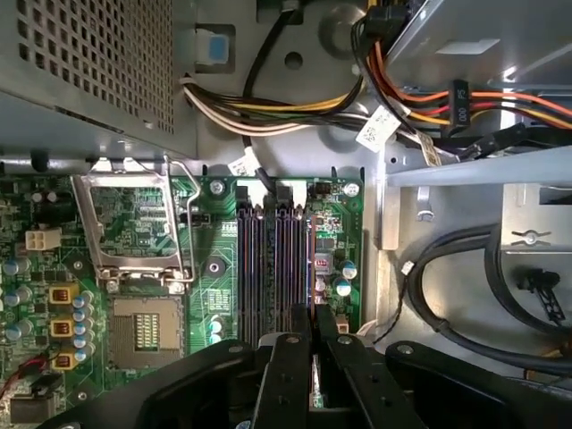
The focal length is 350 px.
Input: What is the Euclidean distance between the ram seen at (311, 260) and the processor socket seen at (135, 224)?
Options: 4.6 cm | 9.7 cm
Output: 9.7 cm
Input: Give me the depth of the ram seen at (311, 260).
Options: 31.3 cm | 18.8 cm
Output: 18.8 cm
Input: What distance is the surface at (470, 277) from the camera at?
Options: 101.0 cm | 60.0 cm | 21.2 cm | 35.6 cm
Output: 21.2 cm
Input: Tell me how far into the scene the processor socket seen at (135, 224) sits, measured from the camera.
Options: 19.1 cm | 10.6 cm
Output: 19.1 cm
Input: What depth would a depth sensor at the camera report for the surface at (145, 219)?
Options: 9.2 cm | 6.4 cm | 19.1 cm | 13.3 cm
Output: 19.1 cm
